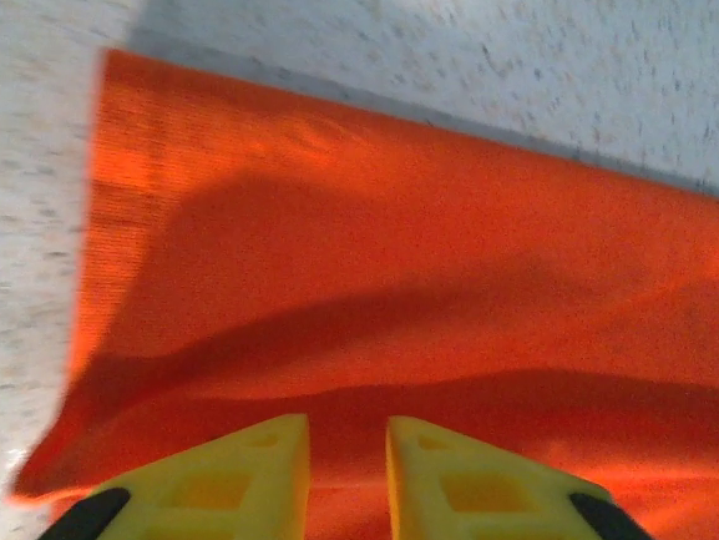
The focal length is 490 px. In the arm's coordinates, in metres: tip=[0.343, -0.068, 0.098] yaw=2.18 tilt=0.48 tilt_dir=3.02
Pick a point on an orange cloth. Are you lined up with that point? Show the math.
Orange cloth: at (349, 267)
Spot straight below the gripper: (276, 340)
Gap right in the picture: about 0.026 m
Gap up in the picture: about 0.023 m
Picture right, in the arm's axes = (cos(yaw), sin(yaw)) = (cos(2.18), sin(2.18)) = (-0.572, 0.820)
Picture up, in the arm's axes = (-sin(yaw), cos(yaw)) = (-0.820, -0.572)
Move = gap right * picture right + gap up * picture up = 0.026 * (-0.572, 0.820) + 0.023 * (-0.820, -0.572) = (-0.034, 0.008) m
Target = tip + move = (0.343, -0.068) + (-0.034, 0.008) = (0.309, -0.060) m
Length of the move = sqrt((-0.034)^2 + 0.008^2) = 0.035 m
Lined up (within 0.02 m)? 0.035 >= 0.02, so no
